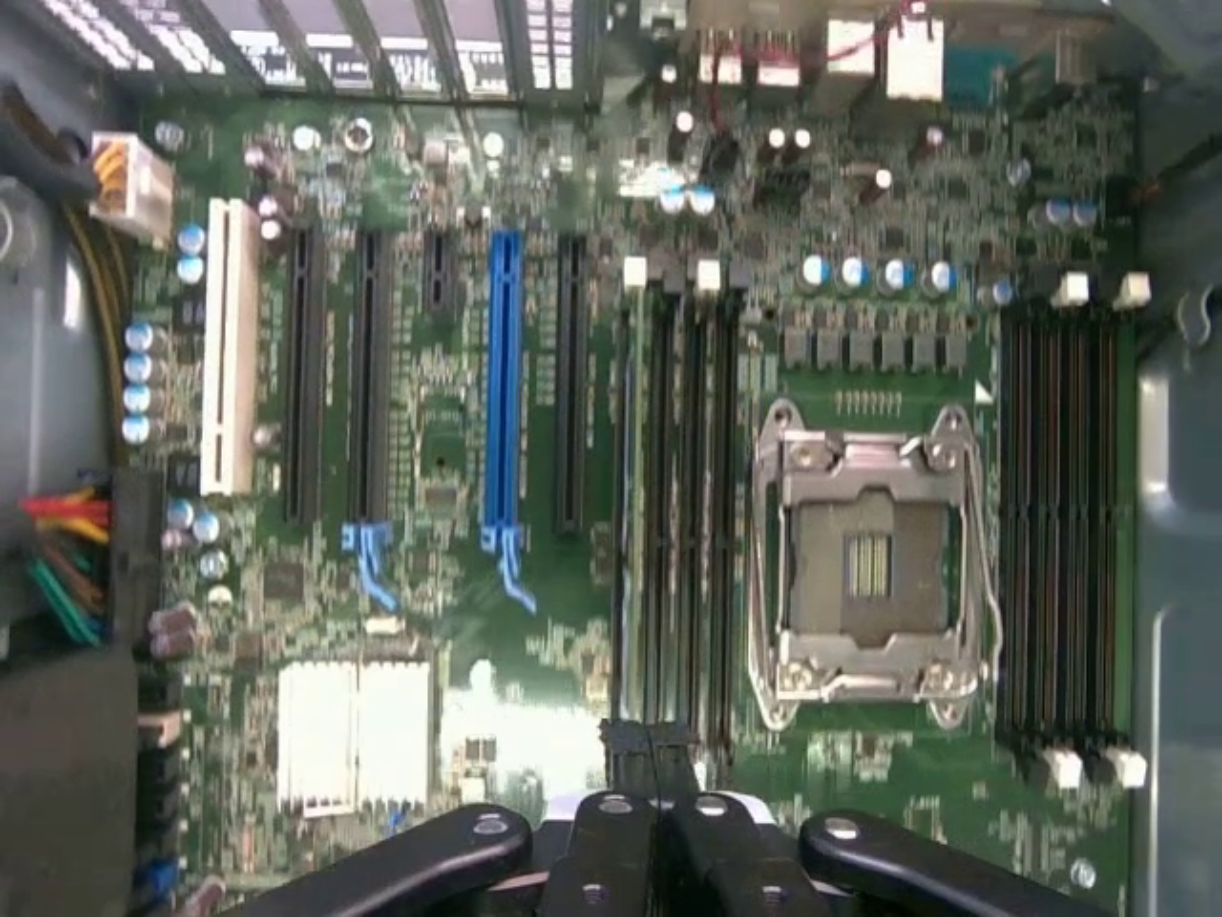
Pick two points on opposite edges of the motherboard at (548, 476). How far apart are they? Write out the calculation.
True span ~ 30.8 cm
Edge pixels: (164, 471), (1130, 484)
Apparent span = sqrt((1130 - 164)**2 + (484 - 471)**2) = 966 px
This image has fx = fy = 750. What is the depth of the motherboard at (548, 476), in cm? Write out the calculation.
Distance from the camera = focal length * true span / apparent span = 750 * 30.8 / 966 = 23.9 cm
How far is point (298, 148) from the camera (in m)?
0.23
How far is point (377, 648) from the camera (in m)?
0.23
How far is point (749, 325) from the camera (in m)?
0.24
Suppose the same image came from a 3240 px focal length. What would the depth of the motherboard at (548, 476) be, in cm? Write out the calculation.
Distance from the camera = focal length * true span / apparent span = 3240 * 30.8 / 966 = 103.3 cm
